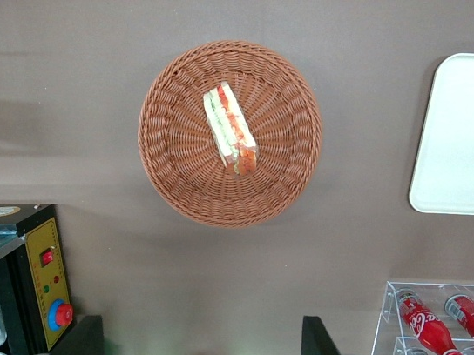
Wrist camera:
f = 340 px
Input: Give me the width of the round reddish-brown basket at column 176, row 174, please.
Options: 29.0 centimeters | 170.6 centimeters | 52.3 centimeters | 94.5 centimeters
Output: 29.0 centimeters
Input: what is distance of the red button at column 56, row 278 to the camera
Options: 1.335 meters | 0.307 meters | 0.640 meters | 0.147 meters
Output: 0.640 meters
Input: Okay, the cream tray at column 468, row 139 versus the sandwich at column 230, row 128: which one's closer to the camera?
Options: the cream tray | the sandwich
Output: the sandwich
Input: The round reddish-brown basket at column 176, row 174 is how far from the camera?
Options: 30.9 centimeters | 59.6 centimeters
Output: 59.6 centimeters
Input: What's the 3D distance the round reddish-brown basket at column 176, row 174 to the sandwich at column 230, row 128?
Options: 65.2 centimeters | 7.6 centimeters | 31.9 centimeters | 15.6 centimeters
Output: 15.6 centimeters
